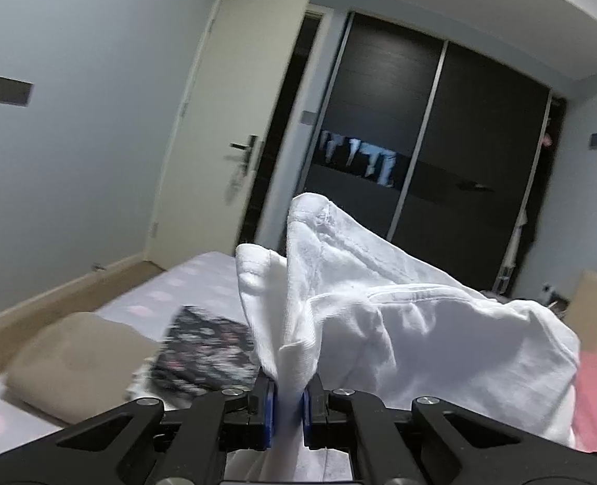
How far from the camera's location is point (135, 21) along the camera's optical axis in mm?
1567

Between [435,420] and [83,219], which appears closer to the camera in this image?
[435,420]

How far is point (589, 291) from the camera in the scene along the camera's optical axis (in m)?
1.581

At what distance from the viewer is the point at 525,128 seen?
2.371m

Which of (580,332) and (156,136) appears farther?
(156,136)

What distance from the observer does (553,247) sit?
219.4 cm

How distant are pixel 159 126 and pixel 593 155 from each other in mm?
2734

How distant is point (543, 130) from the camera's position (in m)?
2.364

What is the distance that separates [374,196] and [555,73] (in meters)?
1.786

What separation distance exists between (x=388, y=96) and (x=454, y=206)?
864mm

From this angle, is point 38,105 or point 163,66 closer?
point 38,105

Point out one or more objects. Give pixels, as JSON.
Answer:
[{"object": "white garment", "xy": [397, 315]}]

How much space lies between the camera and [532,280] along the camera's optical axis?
7.664ft

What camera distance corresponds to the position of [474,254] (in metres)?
2.523

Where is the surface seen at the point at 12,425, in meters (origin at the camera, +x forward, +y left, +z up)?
(0.429, 0.446, -0.270)

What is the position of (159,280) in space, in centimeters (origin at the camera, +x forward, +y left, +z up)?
(124.1, 46.5, -12.0)

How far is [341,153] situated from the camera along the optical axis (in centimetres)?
252.1

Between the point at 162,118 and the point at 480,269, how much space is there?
7.667 ft
